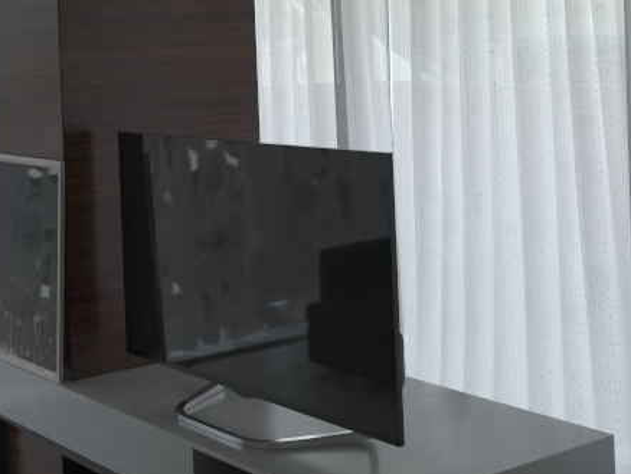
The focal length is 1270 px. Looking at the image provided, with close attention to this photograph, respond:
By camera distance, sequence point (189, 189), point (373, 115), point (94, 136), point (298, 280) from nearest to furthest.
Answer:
point (298, 280) < point (189, 189) < point (94, 136) < point (373, 115)

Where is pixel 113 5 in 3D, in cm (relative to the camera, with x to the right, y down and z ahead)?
(-65, -75, 406)

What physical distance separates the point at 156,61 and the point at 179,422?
1214 mm

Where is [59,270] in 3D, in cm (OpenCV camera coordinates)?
(-81, 11, 404)

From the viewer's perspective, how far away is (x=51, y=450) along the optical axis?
14.1 ft

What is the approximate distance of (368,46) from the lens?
16.5 ft

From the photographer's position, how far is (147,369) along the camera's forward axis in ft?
14.0

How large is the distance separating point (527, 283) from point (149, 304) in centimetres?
137

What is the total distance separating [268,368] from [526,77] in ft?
5.02

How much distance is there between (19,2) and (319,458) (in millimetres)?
1809

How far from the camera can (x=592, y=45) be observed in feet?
14.1

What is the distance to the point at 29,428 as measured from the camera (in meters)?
4.27

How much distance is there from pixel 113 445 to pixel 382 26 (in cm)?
201

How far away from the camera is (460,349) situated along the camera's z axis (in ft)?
16.3

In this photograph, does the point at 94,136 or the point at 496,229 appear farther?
the point at 496,229

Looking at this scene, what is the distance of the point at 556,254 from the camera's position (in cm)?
455

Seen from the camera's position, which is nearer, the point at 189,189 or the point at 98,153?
the point at 189,189

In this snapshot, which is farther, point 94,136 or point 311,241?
point 94,136

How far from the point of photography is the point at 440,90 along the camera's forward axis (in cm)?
485

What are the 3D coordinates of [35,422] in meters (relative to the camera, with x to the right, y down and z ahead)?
(-0.91, 0.60, 4.23)

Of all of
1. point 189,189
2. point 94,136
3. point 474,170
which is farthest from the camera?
point 474,170

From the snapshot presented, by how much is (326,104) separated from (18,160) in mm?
1544

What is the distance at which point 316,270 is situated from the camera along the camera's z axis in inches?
132
